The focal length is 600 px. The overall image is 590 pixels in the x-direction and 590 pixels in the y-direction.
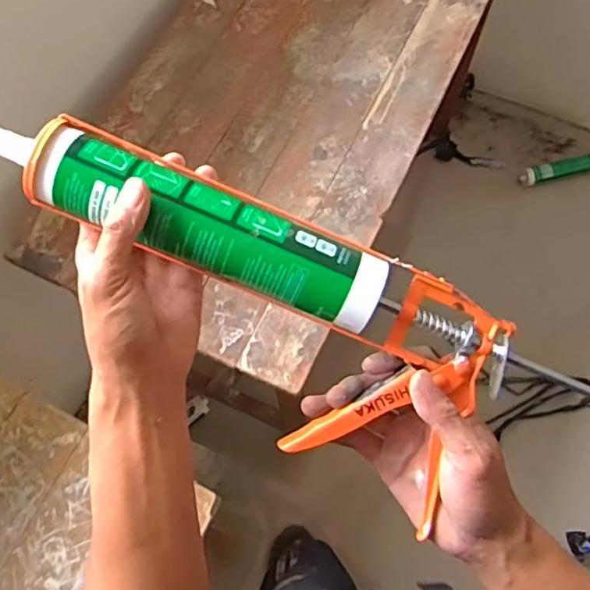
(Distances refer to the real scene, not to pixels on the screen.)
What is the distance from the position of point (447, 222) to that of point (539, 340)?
1.293 ft

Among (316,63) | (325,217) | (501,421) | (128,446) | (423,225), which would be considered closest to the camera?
(128,446)

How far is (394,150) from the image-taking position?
2.932 ft

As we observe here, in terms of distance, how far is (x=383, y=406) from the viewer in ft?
1.259

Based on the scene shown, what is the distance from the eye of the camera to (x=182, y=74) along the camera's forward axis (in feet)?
3.121

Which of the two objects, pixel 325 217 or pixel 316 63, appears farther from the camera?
pixel 316 63

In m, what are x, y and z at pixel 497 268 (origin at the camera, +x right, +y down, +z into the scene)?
(0.536, -0.071, 1.630)

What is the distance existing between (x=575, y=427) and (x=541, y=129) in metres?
0.820

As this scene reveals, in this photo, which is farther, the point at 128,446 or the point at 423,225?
the point at 423,225

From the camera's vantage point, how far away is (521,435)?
136.4 cm

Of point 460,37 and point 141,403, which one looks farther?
point 460,37

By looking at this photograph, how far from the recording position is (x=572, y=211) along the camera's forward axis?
61.62 inches

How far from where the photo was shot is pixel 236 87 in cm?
94.4

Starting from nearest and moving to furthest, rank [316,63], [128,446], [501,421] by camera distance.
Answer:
[128,446], [316,63], [501,421]

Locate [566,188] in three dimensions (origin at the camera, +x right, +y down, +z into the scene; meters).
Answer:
(0.695, -0.275, 1.581)

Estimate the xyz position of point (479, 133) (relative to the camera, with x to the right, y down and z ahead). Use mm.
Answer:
(493, -434, 1644)

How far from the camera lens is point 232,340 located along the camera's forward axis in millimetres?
791

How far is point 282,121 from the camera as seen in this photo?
0.922 m

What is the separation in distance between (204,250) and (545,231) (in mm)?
1423

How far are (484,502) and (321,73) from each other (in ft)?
2.498

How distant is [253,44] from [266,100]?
4.52 inches

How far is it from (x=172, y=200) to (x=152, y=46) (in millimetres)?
754

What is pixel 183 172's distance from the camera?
0.368 m
